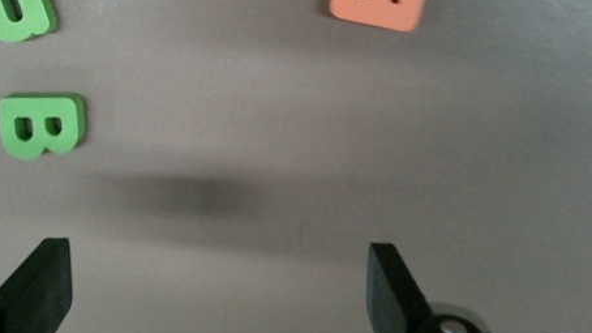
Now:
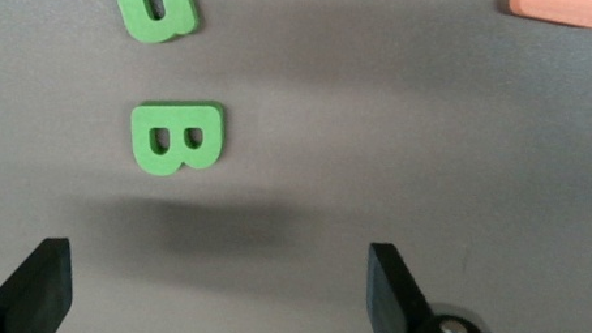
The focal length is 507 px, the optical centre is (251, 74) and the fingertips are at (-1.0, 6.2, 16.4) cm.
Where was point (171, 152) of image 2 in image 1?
[34, 138]
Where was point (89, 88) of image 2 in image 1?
out of view
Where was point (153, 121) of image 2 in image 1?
[17, 112]
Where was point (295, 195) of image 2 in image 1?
[150, 175]
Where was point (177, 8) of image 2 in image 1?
[34, 11]
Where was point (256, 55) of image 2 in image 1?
[108, 52]
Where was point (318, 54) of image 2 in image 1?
[164, 51]
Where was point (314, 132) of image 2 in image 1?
[164, 120]
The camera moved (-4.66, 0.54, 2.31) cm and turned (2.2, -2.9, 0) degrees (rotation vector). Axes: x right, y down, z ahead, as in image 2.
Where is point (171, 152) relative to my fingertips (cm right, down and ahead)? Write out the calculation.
Match in image 1: (34, 138)
Lens distortion: small
Corrected for the turn = (34, 138) rotated by (-2.2, 2.9, 0) degrees = (63, 156)
Disparity in x = 63 - 171 = -108 px
Pixels from centre = 63 - 251 = -188 px
Depth = (focal length · move right - pixels from centre · move ahead) / disparity = (507 · (-4.66) - (-188) · 2.31) / (-108) = (-2362.62 - (-434.28)) / (-108) = -1928.34 / (-108) = 17.9 cm
Right of the camera = (x - centre x) · depth / focal length = (171 - 251) · 17.9 / 507 = -2.8 cm
Down from the camera = (y - centre y) · depth / focal length = (152 - 74) · 17.9 / 507 = 2.8 cm
Offset = (right, down, depth) - fingertips = (-2.8, 2.8, 17.9) - (-1.0, 6.2, 16.4) = (-1.8, -3.4, 1.5) cm
Between the fingers? no
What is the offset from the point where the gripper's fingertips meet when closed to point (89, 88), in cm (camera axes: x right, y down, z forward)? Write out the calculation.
Match in image 1: out of view, so can't triangulate
Depth by eye ≈ 18.1 cm
Right of the camera = (x - centre x) · depth / focal length = (89 - 251) · 18.1 / 507 = -5.8 cm
Down from the camera = (y - centre y) · depth / focal length = (88 - 74) · 18.1 / 507 = 0.5 cm
Offset = (right, down, depth) - fingertips = (-5.8, 0.5, 18.1) - (-1.0, 6.2, 16.4) = (-4.8, -5.7, 1.7) cm
Between the fingers? no
